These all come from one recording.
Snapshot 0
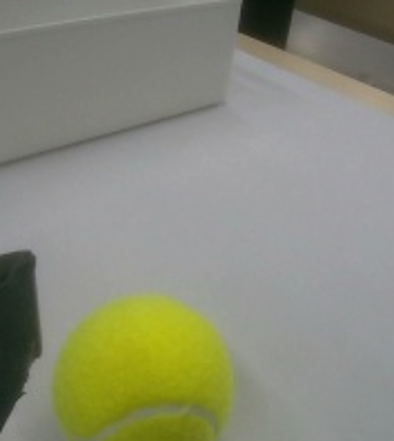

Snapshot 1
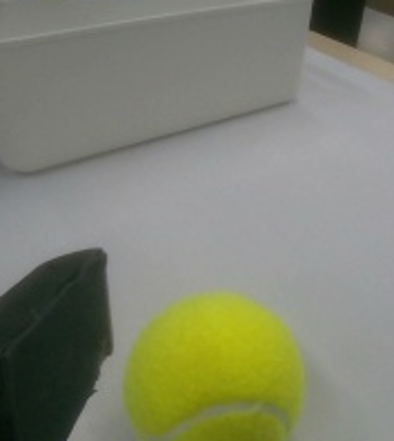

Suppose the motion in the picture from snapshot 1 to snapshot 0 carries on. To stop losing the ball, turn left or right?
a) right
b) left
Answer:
b)
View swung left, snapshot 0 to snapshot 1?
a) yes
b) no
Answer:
a)
